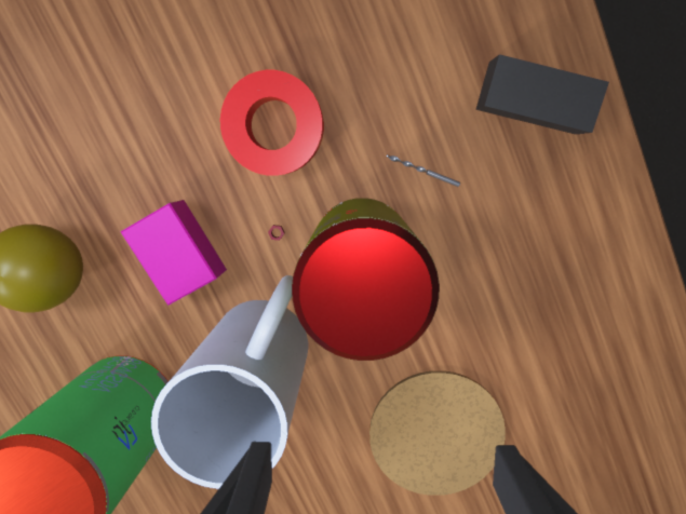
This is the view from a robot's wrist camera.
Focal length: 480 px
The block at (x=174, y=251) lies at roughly 30.6 centimetres from the camera.
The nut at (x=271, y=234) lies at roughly 32.5 centimetres from the camera.
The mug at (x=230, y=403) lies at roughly 31.8 centimetres from the camera.
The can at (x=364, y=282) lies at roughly 21.0 centimetres from the camera.
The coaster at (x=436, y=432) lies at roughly 35.2 centimetres from the camera.
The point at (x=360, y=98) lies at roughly 31.1 centimetres from the camera.
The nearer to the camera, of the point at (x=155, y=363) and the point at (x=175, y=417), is the point at (x=175, y=417).
